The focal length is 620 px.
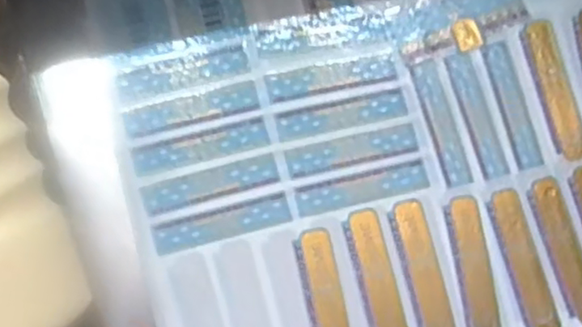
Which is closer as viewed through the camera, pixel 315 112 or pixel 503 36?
pixel 315 112

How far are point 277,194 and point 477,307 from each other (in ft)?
0.470

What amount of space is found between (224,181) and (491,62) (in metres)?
0.193

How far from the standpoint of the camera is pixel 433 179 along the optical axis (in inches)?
16.33

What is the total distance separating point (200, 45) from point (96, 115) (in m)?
0.079

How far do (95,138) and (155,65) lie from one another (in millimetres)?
60

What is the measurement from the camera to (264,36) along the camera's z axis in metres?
0.410

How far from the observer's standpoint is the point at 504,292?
16.30 inches

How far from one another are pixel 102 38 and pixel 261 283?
0.180 meters

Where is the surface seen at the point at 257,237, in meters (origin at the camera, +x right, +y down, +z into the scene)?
(-0.023, 0.046, 0.382)

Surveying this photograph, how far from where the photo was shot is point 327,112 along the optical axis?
40.6cm

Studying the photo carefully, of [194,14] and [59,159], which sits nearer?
[59,159]

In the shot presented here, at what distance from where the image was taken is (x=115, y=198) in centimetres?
36.5

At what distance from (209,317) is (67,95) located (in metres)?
0.159

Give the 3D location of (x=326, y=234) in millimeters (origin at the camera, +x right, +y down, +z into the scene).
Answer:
(19, 45, 392)

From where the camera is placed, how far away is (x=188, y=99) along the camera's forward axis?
0.390 metres

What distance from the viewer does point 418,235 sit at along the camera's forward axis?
1.327 ft

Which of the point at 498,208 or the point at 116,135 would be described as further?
the point at 498,208

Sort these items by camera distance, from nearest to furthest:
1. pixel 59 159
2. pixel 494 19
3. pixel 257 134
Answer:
1. pixel 59 159
2. pixel 257 134
3. pixel 494 19

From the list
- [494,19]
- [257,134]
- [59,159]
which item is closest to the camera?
[59,159]

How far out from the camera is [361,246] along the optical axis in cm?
39.5

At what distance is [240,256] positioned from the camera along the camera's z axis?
1.239 ft

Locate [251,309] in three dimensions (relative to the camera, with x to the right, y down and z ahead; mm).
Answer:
(-25, 89, 374)
